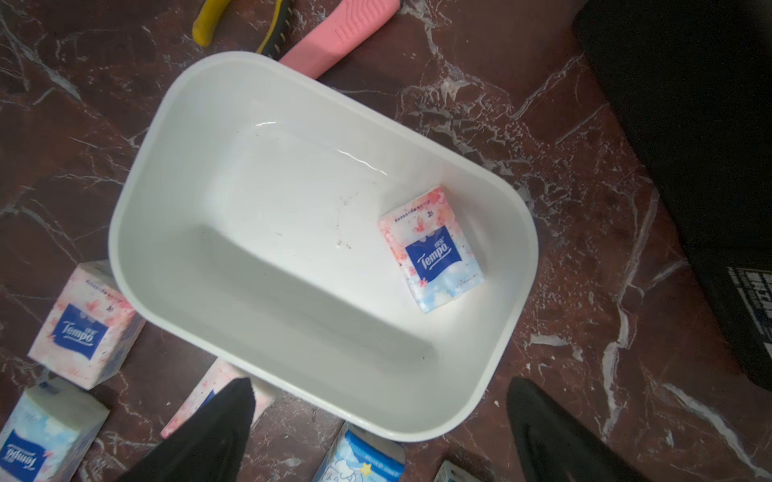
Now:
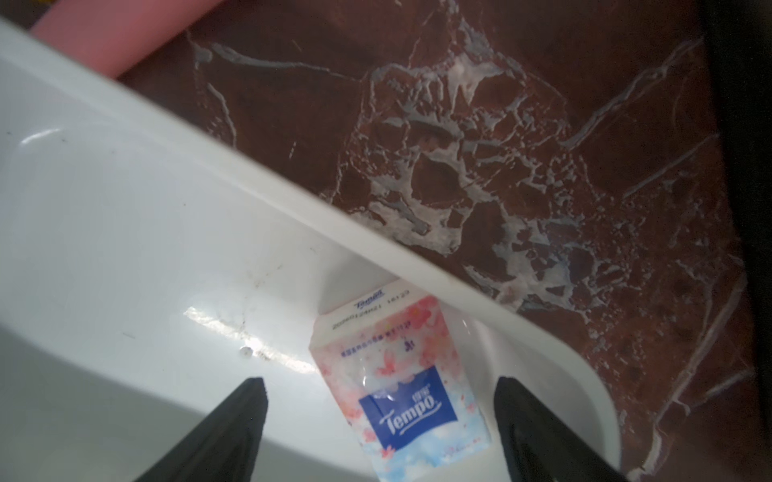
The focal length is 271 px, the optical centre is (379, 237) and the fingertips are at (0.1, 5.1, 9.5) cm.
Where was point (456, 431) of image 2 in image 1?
[462, 268]
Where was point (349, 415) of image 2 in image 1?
[400, 258]
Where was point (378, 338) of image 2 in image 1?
[413, 210]
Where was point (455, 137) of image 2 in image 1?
[448, 118]
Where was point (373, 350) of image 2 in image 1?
[411, 217]
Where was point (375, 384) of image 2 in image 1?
[413, 237]
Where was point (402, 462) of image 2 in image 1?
[432, 290]
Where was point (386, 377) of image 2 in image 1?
[419, 233]
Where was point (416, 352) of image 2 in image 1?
[434, 217]
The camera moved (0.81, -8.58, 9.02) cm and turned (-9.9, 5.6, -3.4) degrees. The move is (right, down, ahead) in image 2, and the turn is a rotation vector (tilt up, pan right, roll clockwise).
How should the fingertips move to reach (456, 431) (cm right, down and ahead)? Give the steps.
Same point in image 1: (462, 268)
Lens distortion: small
With the camera's turn undone = (462, 268) rotated by (9.9, -5.6, 3.4) degrees = (433, 225)
Shift in y = 225 - 431 = -206 px
Pixels from centre = 225 - 237 = -12 px
Depth = (focal length * move down - pixels from centre * move ahead) / shift = (271 * (-8.58) - (-12) * 9.02) / (-206) = (-2325.18 - (-108.24)) / (-206) = -2216.94 / (-206) = 10.8 cm
Right of the camera ≈ 3.1 cm
Down from the camera ≈ 7.2 cm
From the fingertips = (right, down, depth) - fingertips = (3.1, 7.2, 10.8) - (0.1, 5.1, 9.5) = (3.0, 2.1, 1.3) cm
Is that point where the fingertips would close? no
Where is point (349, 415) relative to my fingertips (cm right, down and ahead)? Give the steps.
Same point in image 1: (400, 258)
Lens distortion: small
With the camera's turn undone = (400, 258) rotated by (9.9, -5.6, 3.4) degrees = (374, 211)
Shift in y = 211 - 415 = -204 px
Pixels from centre = 211 - 237 = -26 px
Depth = (focal length * move down - pixels from centre * move ahead) / shift = (271 * (-8.58) - (-26) * 9.02) / (-204) = (-2325.18 - (-234.52)) / (-204) = -2090.66 / (-204) = 10.2 cm
Right of the camera ≈ -1.1 cm
Down from the camera ≈ 6.2 cm
From the fingertips = (right, down, depth) - fingertips = (-1.1, 6.2, 10.2) - (0.1, 5.1, 9.5) = (-1.2, 1.1, 0.7) cm
Is that point where the fingertips would close? maybe
